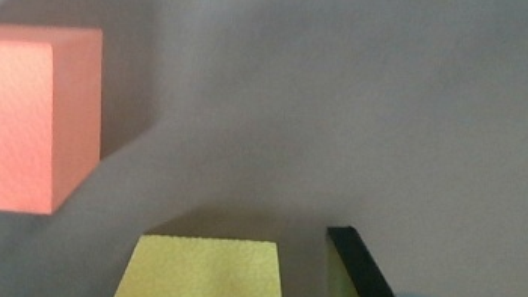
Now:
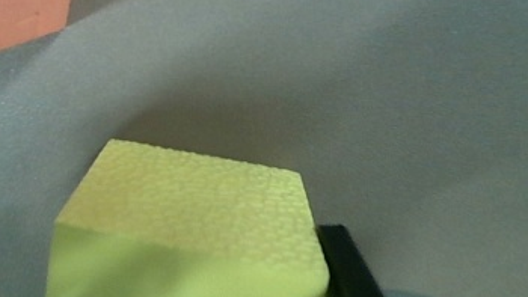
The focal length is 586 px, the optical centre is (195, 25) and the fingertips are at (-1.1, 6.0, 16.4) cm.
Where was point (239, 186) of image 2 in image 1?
[230, 261]
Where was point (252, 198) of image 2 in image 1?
[239, 269]
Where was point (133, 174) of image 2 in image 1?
[158, 263]
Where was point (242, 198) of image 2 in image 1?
[232, 271]
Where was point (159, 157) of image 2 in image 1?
[175, 246]
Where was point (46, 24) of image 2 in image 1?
[87, 167]
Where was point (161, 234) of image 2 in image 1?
out of view
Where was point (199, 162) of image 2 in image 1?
[204, 245]
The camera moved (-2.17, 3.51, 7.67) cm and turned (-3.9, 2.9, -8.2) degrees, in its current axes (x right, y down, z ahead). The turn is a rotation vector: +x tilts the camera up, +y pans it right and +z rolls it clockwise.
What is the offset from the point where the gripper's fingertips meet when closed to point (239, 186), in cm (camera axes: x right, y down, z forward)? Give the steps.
Same point in image 1: (230, 261)
Lens distortion: small
With the camera's turn undone = (230, 261) rotated by (3.9, -2.9, 8.2) degrees = (170, 216)
Parallax in x = 170 - 239 = -69 px
Pixels from centre = 170 - 195 = -25 px
Depth = (focal length * move right - pixels from centre * move ahead) / parallax = (586 * (-2.17) - (-25) * 7.67) / (-69) = (-1271.62 - (-191.75)) / (-69) = -1079.87 / (-69) = 15.7 cm
Right of the camera = (x - centre x) * depth / focal length = (239 - 195) * 15.7 / 586 = 1.2 cm
Down from the camera = (y - centre y) * depth / focal length = (186 - 25) * 15.7 / 586 = 4.3 cm
From the fingertips = (right, down, depth) - fingertips = (1.2, 4.3, 15.7) - (-1.1, 6.0, 16.4) = (2.3, -1.7, -0.7) cm
Is that point where the fingertips would close? maybe
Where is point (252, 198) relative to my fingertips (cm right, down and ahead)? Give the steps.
Same point in image 1: (239, 269)
Lens distortion: small
With the camera's turn undone = (239, 269) rotated by (3.9, -2.9, 8.2) degrees = (177, 225)
Parallax in x = 177 - 252 = -75 px
Pixels from centre = 177 - 195 = -18 px
Depth = (focal length * move right - pixels from centre * move ahead) / parallax = (586 * (-2.17) - (-18) * 7.67) / (-75) = (-1271.62 - (-138.06)) / (-75) = -1133.56 / (-75) = 15.1 cm
Right of the camera = (x - centre x) * depth / focal length = (252 - 195) * 15.1 / 586 = 1.5 cm
Down from the camera = (y - centre y) * depth / focal length = (198 - 25) * 15.1 / 586 = 4.5 cm
From the fingertips = (right, down, depth) - fingertips = (1.5, 4.5, 15.1) - (-1.1, 6.0, 16.4) = (2.6, -1.5, -1.3) cm
Is that point where the fingertips would close? maybe
